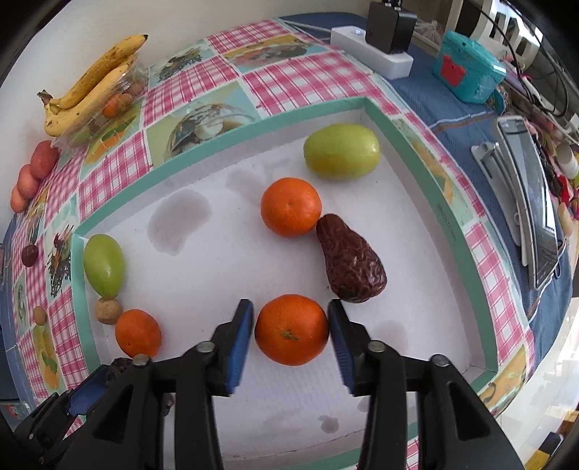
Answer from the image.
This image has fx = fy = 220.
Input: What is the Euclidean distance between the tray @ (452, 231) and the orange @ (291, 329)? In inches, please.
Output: 4.6 inches.
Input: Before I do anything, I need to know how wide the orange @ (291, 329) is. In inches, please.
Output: 1.5 inches.
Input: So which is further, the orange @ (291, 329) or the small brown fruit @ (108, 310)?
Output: The small brown fruit.
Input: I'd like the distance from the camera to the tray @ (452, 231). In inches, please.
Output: 4.6 inches.
